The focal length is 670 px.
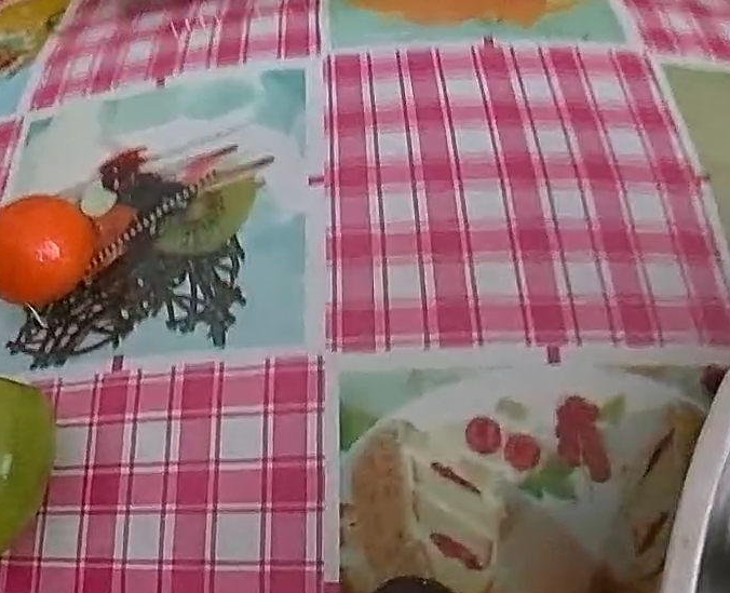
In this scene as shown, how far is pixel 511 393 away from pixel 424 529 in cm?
4.2

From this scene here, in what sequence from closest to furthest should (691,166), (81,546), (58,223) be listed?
(81,546) → (58,223) → (691,166)

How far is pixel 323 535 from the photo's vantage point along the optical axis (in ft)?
0.51

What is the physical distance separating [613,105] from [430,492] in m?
0.15

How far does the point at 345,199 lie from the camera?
0.20 m

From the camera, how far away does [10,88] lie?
26.2 cm

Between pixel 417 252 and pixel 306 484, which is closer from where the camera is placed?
pixel 306 484

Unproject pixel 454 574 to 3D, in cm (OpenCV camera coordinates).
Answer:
(2.2, 6.5, 14.7)

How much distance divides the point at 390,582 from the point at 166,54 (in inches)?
8.66

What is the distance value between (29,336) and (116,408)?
0.05m

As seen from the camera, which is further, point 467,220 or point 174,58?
point 174,58

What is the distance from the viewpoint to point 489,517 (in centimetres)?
15.3

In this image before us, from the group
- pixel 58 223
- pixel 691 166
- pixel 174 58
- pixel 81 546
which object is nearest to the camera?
pixel 81 546

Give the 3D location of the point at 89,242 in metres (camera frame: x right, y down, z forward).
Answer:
(-0.083, -0.020, 0.192)

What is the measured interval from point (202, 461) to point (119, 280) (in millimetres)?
69

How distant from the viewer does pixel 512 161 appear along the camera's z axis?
0.21 meters

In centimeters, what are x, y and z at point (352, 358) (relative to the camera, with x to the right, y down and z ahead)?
(-0.3, 1.6, 17.7)

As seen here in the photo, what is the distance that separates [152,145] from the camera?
22.8cm

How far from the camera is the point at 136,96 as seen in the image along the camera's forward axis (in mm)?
242

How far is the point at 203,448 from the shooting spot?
0.552 feet

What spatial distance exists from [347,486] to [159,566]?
0.174 feet

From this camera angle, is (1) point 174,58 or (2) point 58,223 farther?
(1) point 174,58

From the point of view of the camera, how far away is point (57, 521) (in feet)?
0.53
